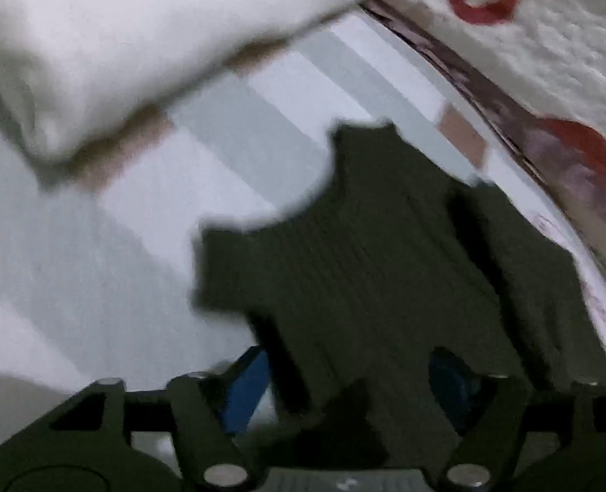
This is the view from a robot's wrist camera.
**Could you figure out which of pixel column 111, row 262 and pixel column 479, row 4 is farther away? Use a full sentence.**
Comparing pixel column 111, row 262 with pixel column 479, row 4, the object at greater depth is pixel column 479, row 4.

**Compute the depth of pixel column 15, row 140 in camera coordinates. (Unit: centimeters) Use a full sentence.**
From the lens, pixel column 15, row 140 is about 15.2 centimeters away.

**depth of pixel column 28, row 211
(Unit: centimeters) Use a full sentence.**
From where the picture was taken, pixel column 28, row 211 is about 14.7 centimeters away.

**I want to know how far pixel column 205, row 209 is from the camera. (Unit: centimeters) Use a full sentence.**
From the viewpoint of this photo, pixel column 205, row 209 is 19.2 centimeters away.

**How do pixel column 285, row 330 and pixel column 368, row 49 compare, which is closer to the camera? Use a full sentence.**
Measured from the camera, the closer of pixel column 285, row 330 and pixel column 368, row 49 is pixel column 285, row 330.

**Estimate the distance that separates pixel column 15, row 140 and pixel column 205, row 209. (Unit: centimeters) Use a full sentence.**
The straight-line distance between pixel column 15, row 140 and pixel column 205, row 209 is 9.9 centimeters.

**Measure how far pixel column 28, row 211 and pixel column 285, row 330 are from each other. (Unit: centimeters) Use a full sentence.**
Going straight from pixel column 28, row 211 to pixel column 285, row 330 covers 12.4 centimeters.

